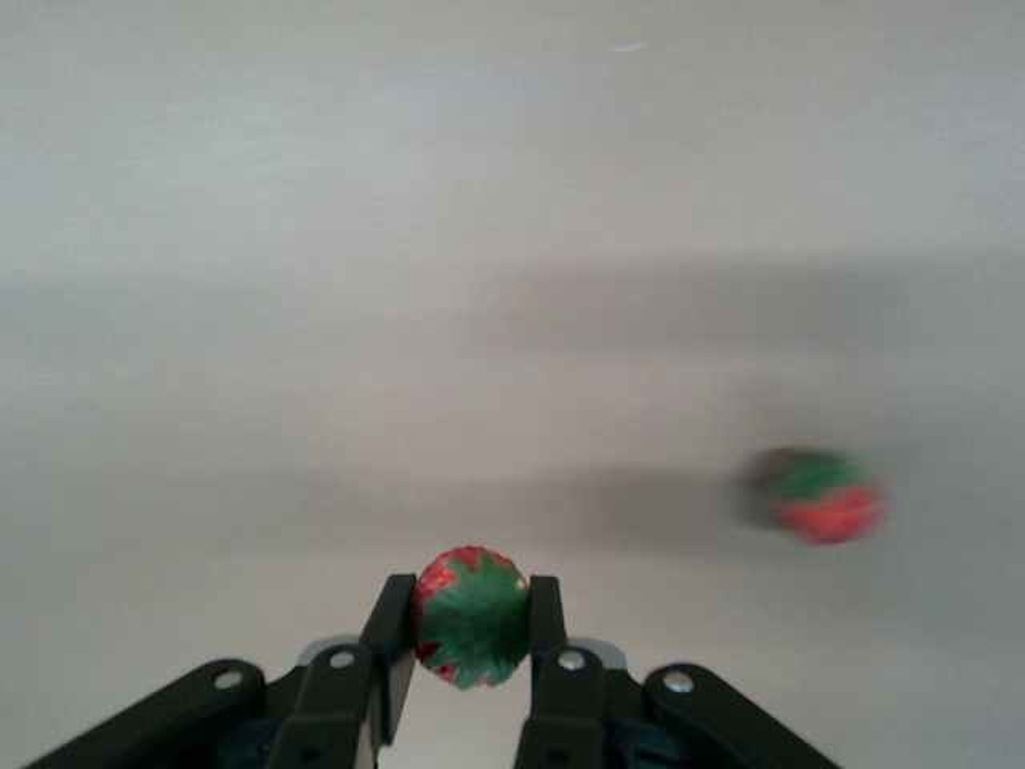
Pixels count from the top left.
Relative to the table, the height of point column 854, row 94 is 0mm.
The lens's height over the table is 228mm.
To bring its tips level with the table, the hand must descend 88mm.
